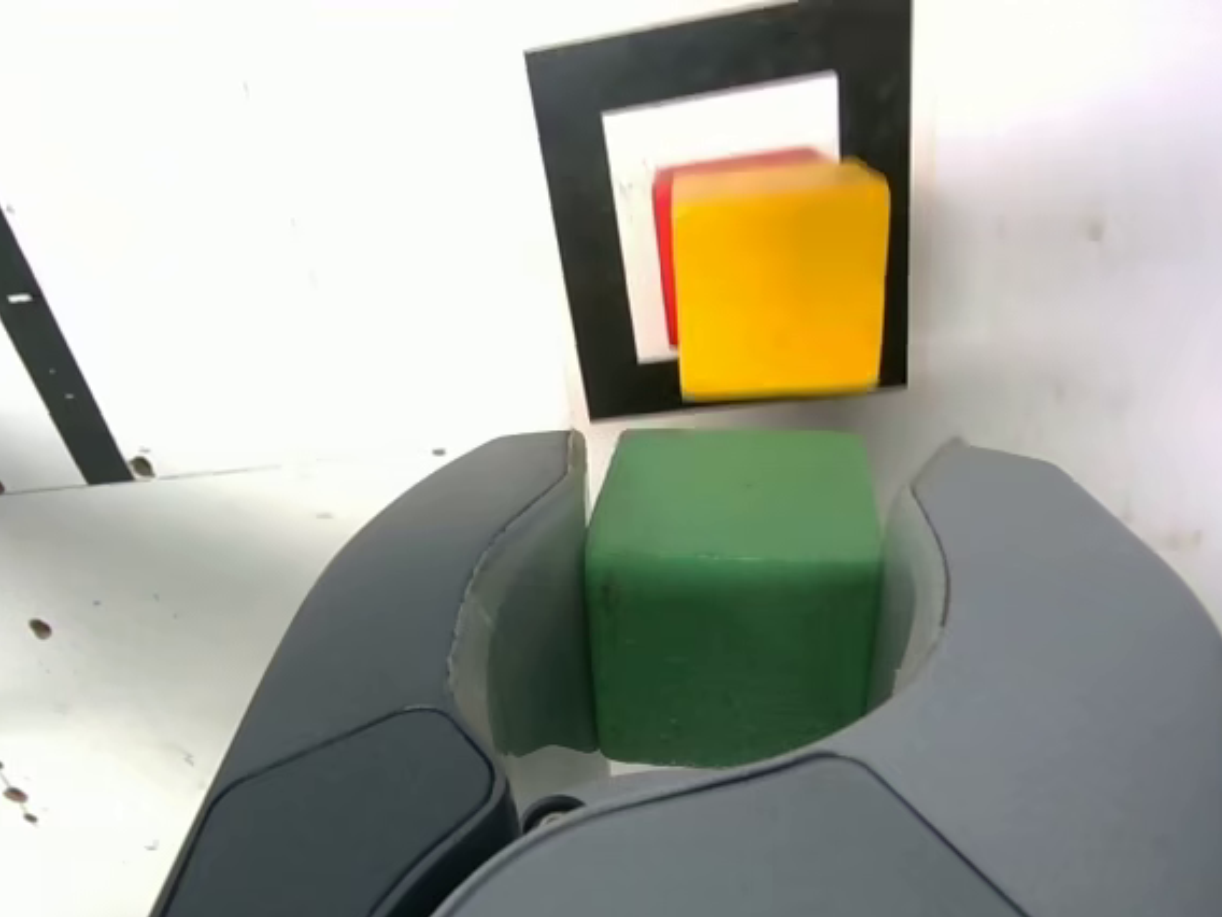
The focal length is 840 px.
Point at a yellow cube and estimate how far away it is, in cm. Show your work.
Position in the image: (779, 246)
Endpoints: (675, 285), (883, 273)
Span in pixels = sqrt((883 - 675)**2 + (285 - 273)**2) = 208 px
Real span ~ 4.0 cm
Depth = focal length * real span / span in pixels = 840 * 4.0 / 208 = 16.2 cm
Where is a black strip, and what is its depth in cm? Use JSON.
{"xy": [48, 364], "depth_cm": 28.4}
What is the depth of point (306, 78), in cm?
22.9
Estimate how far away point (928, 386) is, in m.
0.252
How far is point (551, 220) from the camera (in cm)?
24.1
